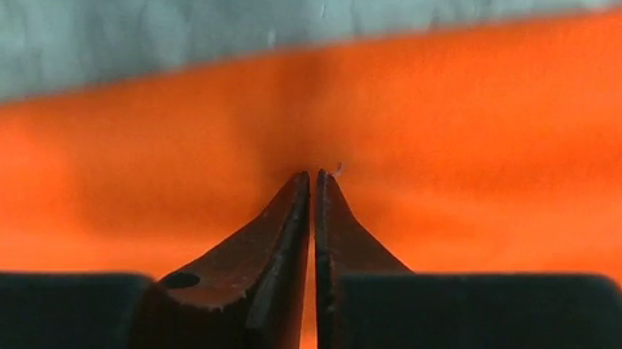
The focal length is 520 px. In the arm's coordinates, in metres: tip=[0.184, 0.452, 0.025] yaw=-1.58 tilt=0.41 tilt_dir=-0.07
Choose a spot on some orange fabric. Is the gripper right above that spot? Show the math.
Orange fabric: at (552, 142)
Going straight down, the gripper lands at: (312, 176)
Error right in the image ≈ 0.069 m
Error up in the image ≈ 0.011 m
Image right, in the arm's axes = (cos(yaw), sin(yaw)) = (cos(-1.58), sin(-1.58)) = (-0.009, -1.000)
Image up, in the arm's axes = (-sin(yaw), cos(yaw)) = (1.000, -0.009)
Move = error right × image right + error up × image up = 0.069 × (-0.009, -1.000) + 0.011 × (1.000, -0.009) = (0.010, -0.069) m
Target = tip + move = (0.184, 0.452) + (0.010, -0.069) = (0.194, 0.383) m
Distance to move = √(0.010² + (-0.069)²) = 0.070 m
Lined up (within 0.02 m)? 0.070 ≥ 0.02, so no
